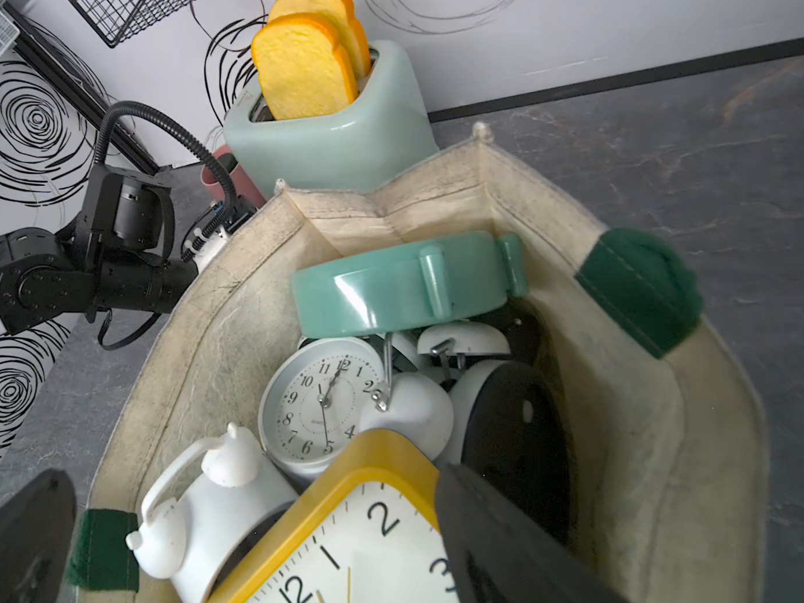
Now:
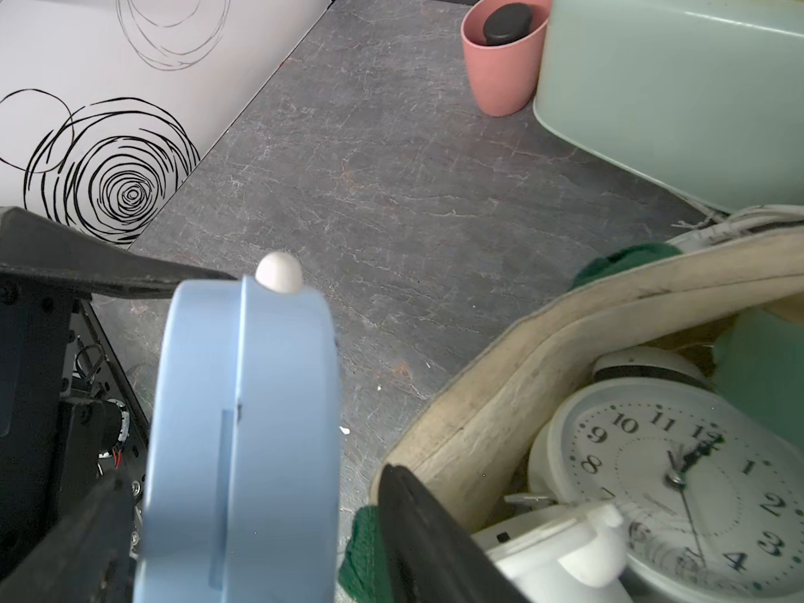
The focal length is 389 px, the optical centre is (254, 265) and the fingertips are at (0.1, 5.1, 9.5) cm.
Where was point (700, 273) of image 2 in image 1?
[238, 266]
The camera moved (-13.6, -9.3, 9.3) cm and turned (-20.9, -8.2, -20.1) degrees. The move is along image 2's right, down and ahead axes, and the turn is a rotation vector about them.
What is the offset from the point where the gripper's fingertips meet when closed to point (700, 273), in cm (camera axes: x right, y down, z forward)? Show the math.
Match in image 1: (238, 266)
Lens distortion: small
With the camera's turn undone = (238, 266) rotated by (20.9, 8.2, 20.1) degrees = (321, 124)
Shift in x = 321 - 700 = -379 px
Pixels from centre = 321 - 254 = 67 px
Depth = (focal length · move right - pixels from centre · move ahead) / shift = (389 · (-13.6) - 67 · 9.3) / (-379) = (-5290.4 - 623.1) / (-379) = -5913.5 / (-379) = 15.6 cm
Right of the camera = (x - centre x) · depth / focal length = (700 - 254) · 15.6 / 389 = 17.9 cm
Down from the camera = (y - centre y) · depth / focal length = (273 - 265) · 15.6 / 389 = 0.3 cm
Offset = (right, down, depth) - fingertips = (17.9, 0.3, 15.6) - (0.1, 5.1, 9.5) = (17.8, -4.8, 6.1) cm
If I closed now, would that point be between the fingertips? no
